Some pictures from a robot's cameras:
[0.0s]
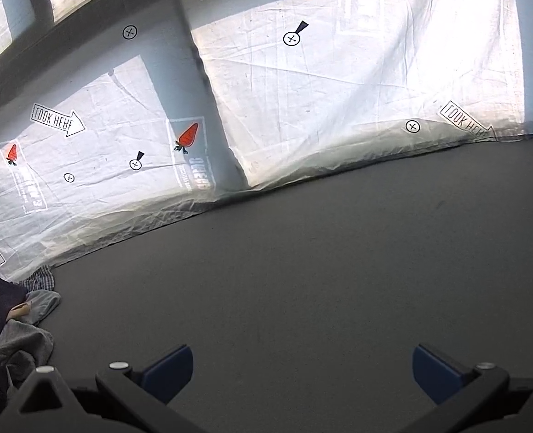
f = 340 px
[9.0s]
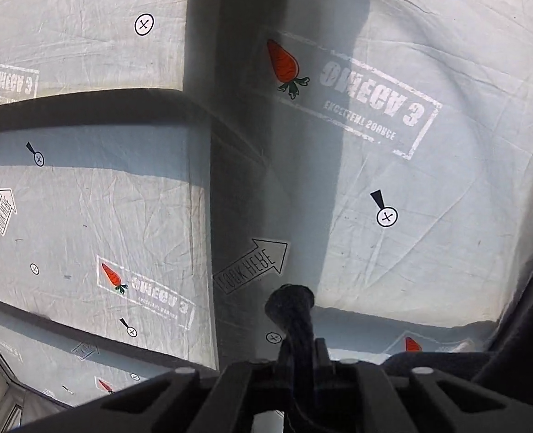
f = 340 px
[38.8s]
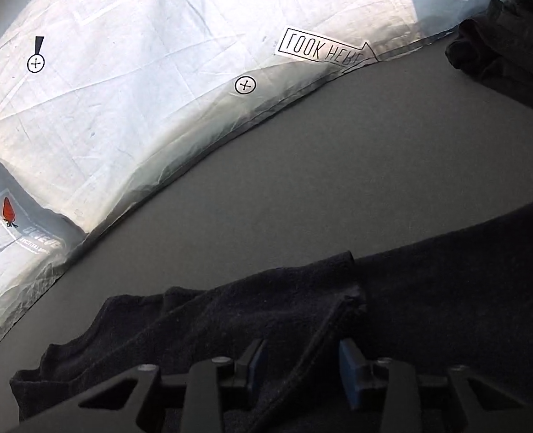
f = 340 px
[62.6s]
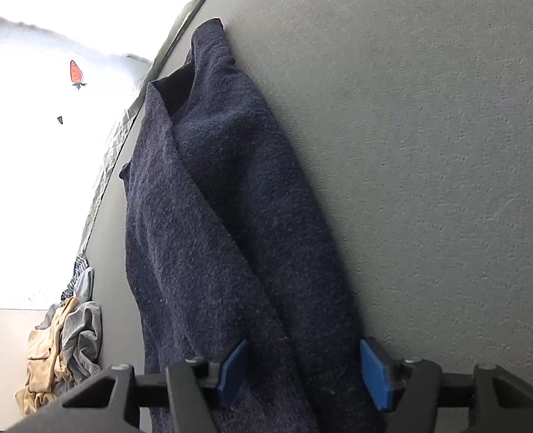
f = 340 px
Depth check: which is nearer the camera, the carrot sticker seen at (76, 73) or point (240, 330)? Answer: Point (240, 330).
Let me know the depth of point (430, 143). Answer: 0.152 m.
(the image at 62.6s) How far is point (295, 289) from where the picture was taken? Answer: 0.155 m.
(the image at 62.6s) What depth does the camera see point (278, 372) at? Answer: 0.133 m.
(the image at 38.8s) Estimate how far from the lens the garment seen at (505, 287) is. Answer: 0.157 m.
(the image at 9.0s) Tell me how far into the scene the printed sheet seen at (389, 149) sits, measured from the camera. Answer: 0.387 m.
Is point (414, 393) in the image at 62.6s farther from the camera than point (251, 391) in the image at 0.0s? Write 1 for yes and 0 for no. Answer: 0
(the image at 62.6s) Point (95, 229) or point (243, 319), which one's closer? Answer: Point (243, 319).
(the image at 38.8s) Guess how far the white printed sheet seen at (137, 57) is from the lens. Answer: 0.391 m.
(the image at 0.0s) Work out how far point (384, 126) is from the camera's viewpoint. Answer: 0.651 m.
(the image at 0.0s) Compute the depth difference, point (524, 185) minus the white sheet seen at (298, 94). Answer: -0.150 m.
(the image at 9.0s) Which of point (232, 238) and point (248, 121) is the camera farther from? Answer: Point (232, 238).
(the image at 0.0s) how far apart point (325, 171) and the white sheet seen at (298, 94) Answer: 0.163 m.
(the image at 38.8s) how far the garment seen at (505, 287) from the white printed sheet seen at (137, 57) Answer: 0.457 m.
